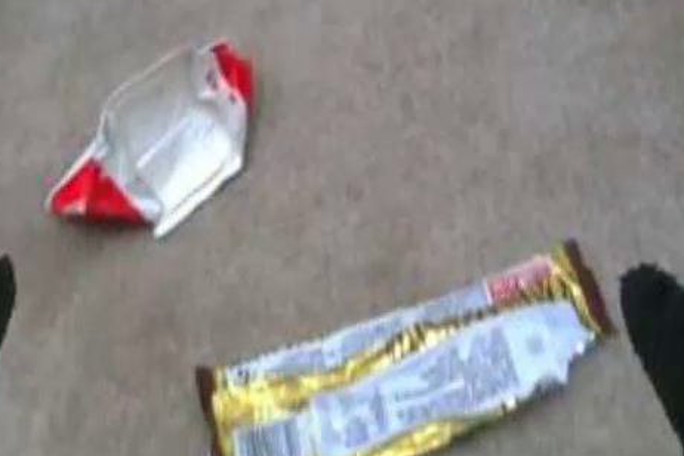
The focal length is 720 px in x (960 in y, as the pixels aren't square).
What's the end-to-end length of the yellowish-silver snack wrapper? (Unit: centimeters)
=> close to 20.1 centimeters
